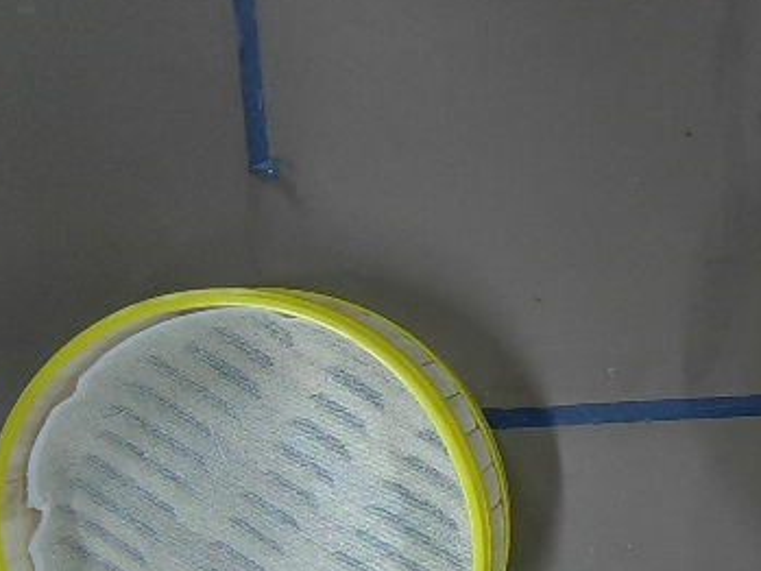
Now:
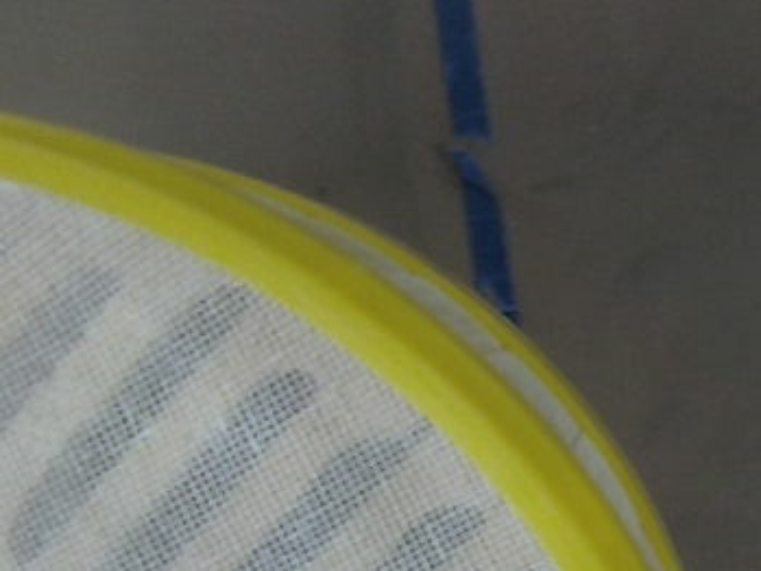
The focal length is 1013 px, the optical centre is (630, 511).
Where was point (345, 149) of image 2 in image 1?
[706, 110]
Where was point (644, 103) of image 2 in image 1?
out of view
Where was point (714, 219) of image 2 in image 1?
out of view
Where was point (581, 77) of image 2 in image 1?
out of view
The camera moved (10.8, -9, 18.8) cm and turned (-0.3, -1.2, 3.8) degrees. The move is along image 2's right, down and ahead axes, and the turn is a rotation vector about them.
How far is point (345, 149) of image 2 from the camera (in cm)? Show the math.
In image 1: (706, 110)
Lens distortion: small
Corrected for the turn = (706, 110) rotated by (0.3, 1.2, -3.8) degrees = (700, 98)
Disparity in x = 700 - 345 = 355 px
Pixels from centre = 700 - 630 = 70 px
Depth = (focal length · move right - pixels from centre · move ahead) / disparity = (1013 · 10.8 - 70 · 18.8) / 355 = (10940.4 - 1316) / 355 = 9624.4 / 355 = 27.1 cm
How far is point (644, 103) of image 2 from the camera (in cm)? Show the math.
In image 1: out of view, so can't triangulate
Estimated depth ≈ 26.8 cm
